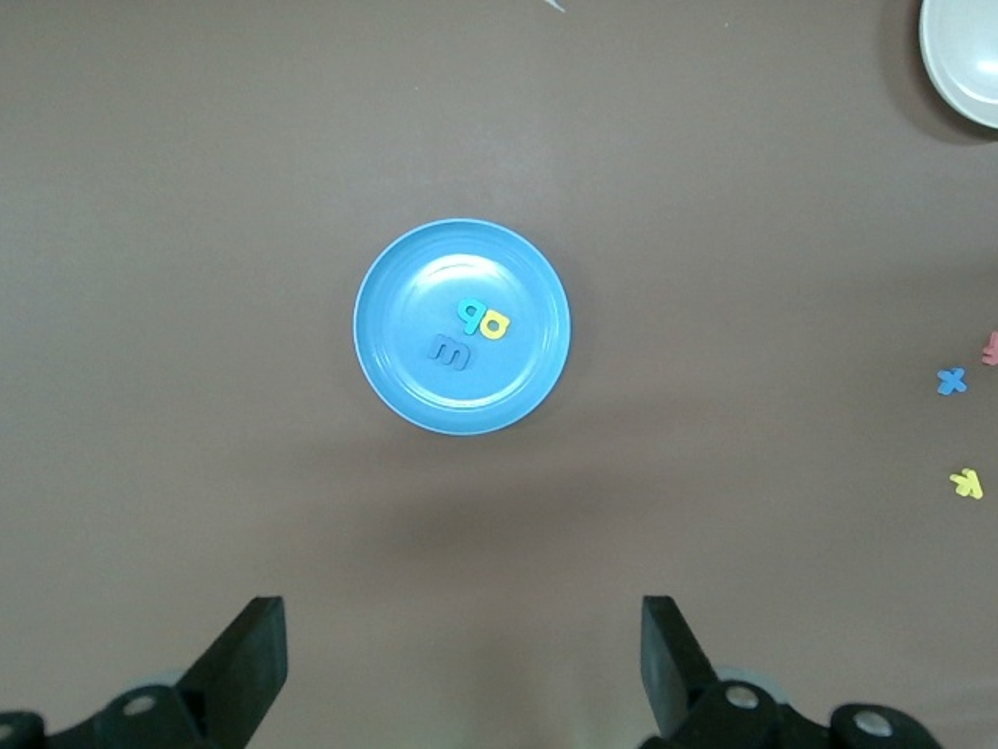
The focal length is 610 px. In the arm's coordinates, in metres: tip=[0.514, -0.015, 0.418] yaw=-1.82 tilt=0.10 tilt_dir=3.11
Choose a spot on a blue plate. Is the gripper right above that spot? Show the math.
Blue plate: at (462, 328)
Going straight down, the gripper lands at: (482, 363)
Gap right in the picture ≈ -0.019 m
Gap up in the picture ≈ 0.033 m
Picture right, in the arm's axes = (cos(yaw), sin(yaw)) = (cos(-1.82), sin(-1.82)) = (-0.247, -0.969)
Picture up, in the arm's axes = (-sin(yaw), cos(yaw)) = (0.969, -0.247)
Move = gap right × picture right + gap up × picture up = -0.019 × (-0.247, -0.969) + 0.033 × (0.969, -0.247) = (0.037, 0.010) m
Target = tip + move = (0.514, -0.015) + (0.037, 0.010) = (0.551, -0.005) m
Distance to move = √(0.037² + 0.010²) = 0.038 m
Lined up (within 0.02 m)? 0.038 ≥ 0.02, so no
